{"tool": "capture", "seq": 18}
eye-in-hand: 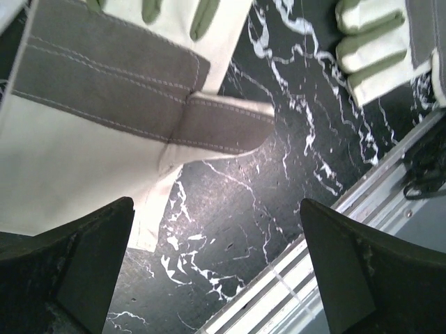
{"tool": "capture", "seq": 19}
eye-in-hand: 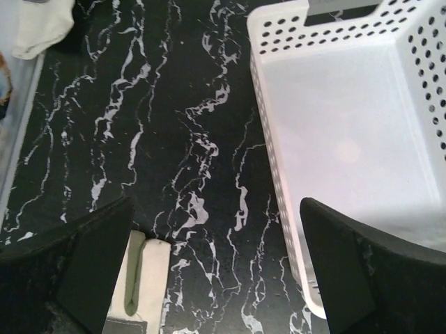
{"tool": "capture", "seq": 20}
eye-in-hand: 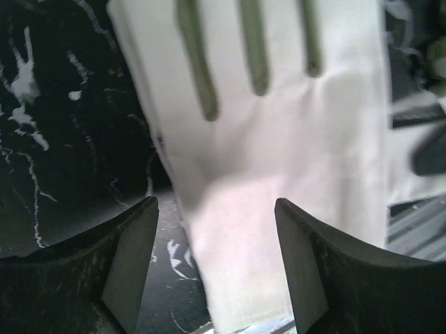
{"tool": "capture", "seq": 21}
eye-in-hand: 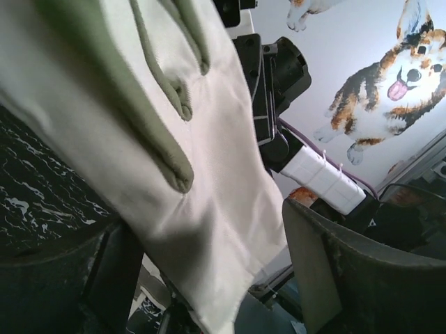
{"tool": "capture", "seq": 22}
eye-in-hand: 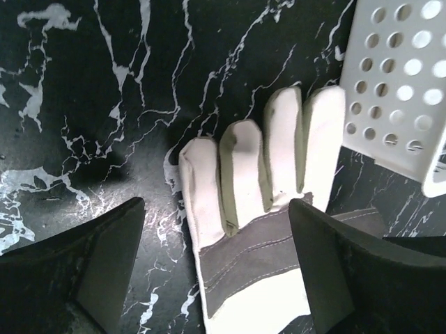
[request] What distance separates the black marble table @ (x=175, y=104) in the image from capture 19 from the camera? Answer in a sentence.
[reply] The z-distance from the camera to the black marble table @ (x=175, y=104) in the image from capture 19 is 34.6 cm.
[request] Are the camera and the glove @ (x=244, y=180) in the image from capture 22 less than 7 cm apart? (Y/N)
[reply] N
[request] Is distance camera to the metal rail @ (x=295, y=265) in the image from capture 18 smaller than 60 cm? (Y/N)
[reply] Y
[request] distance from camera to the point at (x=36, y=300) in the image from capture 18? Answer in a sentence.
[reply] The distance between the lens and the point at (x=36, y=300) in the image from capture 18 is 7.2 cm.
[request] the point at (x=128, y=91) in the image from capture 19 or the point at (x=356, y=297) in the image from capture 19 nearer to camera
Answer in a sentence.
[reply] Between the point at (x=128, y=91) in the image from capture 19 and the point at (x=356, y=297) in the image from capture 19, the one closer to the camera is the point at (x=356, y=297) in the image from capture 19.
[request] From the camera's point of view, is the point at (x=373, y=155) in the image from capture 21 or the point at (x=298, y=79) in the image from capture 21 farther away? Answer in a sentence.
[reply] In terms of distance to the camera, between the point at (x=298, y=79) in the image from capture 21 and the point at (x=373, y=155) in the image from capture 21 the larger belongs to the point at (x=373, y=155) in the image from capture 21.
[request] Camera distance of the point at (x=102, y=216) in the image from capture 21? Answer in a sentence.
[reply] The depth at the point at (x=102, y=216) in the image from capture 21 is 63.9 cm.
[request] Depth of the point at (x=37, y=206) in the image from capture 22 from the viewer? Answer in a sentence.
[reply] The point at (x=37, y=206) in the image from capture 22 lies at roughly 14.3 cm from the camera.
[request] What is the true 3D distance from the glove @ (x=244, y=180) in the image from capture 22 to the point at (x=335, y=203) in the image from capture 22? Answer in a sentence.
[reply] distance from the glove @ (x=244, y=180) in the image from capture 22 to the point at (x=335, y=203) in the image from capture 22 is roughly 13.5 cm
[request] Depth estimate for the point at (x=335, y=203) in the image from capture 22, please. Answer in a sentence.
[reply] Relative to the camera, the point at (x=335, y=203) in the image from capture 22 sits at a depth of 27.0 cm.
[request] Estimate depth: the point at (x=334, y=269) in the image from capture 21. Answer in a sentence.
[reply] The point at (x=334, y=269) in the image from capture 21 is at a depth of 8.4 cm.
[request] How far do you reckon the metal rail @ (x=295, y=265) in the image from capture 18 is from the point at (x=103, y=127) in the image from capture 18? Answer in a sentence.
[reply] Taking depth into account, the metal rail @ (x=295, y=265) in the image from capture 18 and the point at (x=103, y=127) in the image from capture 18 are 23.0 cm apart.
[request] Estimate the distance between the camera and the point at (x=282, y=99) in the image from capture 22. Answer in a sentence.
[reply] From where the picture was taken, the point at (x=282, y=99) in the image from capture 22 is about 16.6 cm away.
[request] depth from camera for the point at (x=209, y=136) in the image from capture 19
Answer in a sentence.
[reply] Relative to the camera, the point at (x=209, y=136) in the image from capture 19 sits at a depth of 33.9 cm.
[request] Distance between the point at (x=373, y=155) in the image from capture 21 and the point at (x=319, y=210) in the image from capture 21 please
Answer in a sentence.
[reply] The Euclidean distance from the point at (x=373, y=155) in the image from capture 21 to the point at (x=319, y=210) in the image from capture 21 measures 35.2 cm.
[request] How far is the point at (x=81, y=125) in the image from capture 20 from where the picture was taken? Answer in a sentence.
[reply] The distance between the camera and the point at (x=81, y=125) in the image from capture 20 comes out to 16.1 cm.
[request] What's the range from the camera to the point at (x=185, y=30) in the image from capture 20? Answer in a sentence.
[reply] The image puts the point at (x=185, y=30) in the image from capture 20 at a depth of 15.1 cm.
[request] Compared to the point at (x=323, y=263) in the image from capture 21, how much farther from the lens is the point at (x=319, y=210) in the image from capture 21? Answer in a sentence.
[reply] Relative to the point at (x=323, y=263) in the image from capture 21, the point at (x=319, y=210) in the image from capture 21 is further back by 42.5 cm.
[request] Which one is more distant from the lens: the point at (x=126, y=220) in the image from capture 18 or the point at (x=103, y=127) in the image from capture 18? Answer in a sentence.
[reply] Measured from the camera, the farther of the point at (x=126, y=220) in the image from capture 18 and the point at (x=103, y=127) in the image from capture 18 is the point at (x=103, y=127) in the image from capture 18.
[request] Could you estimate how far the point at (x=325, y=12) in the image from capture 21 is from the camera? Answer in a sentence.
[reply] The point at (x=325, y=12) in the image from capture 21 is at a depth of 67.2 cm.
